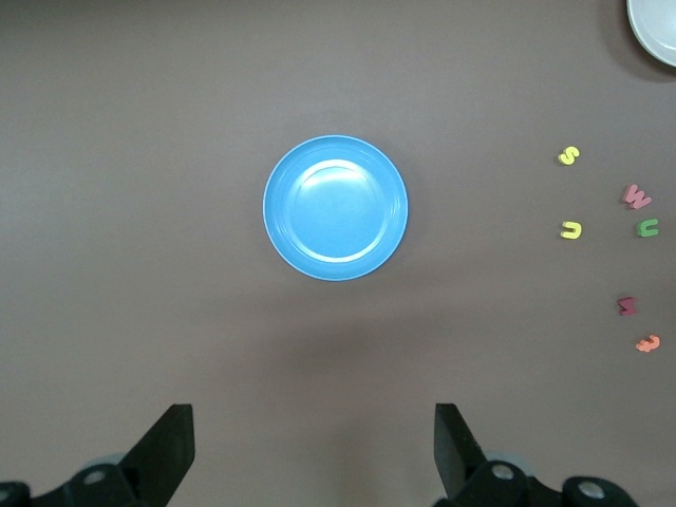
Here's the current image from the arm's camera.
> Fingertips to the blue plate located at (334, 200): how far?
43.2 centimetres
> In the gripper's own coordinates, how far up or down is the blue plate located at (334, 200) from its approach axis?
10.7 centimetres up
